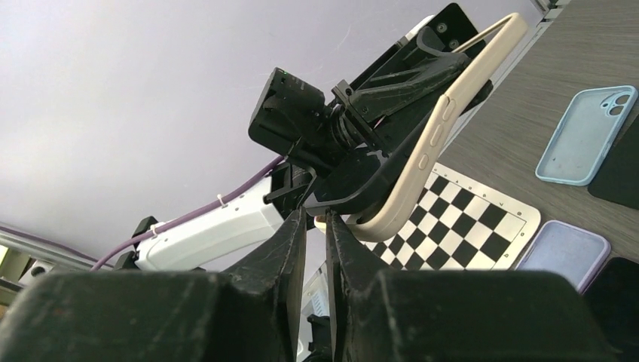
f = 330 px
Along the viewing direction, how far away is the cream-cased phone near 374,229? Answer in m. 0.132 meters
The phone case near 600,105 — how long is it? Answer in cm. 15.8 centimeters
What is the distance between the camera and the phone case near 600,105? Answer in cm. 46.0 centimeters
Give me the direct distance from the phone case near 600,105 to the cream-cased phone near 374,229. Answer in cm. 51.5 centimeters
